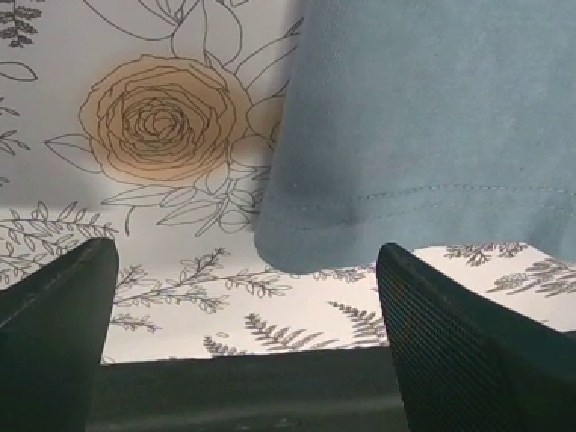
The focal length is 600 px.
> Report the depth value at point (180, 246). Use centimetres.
about 17.7 centimetres
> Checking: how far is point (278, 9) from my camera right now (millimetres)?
about 124 millimetres
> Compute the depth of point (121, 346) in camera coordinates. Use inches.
about 8.3 inches
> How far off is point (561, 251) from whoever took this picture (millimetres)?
about 190 millimetres
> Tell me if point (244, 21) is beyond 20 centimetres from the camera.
no
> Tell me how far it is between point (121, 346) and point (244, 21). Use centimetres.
about 13.4 centimetres
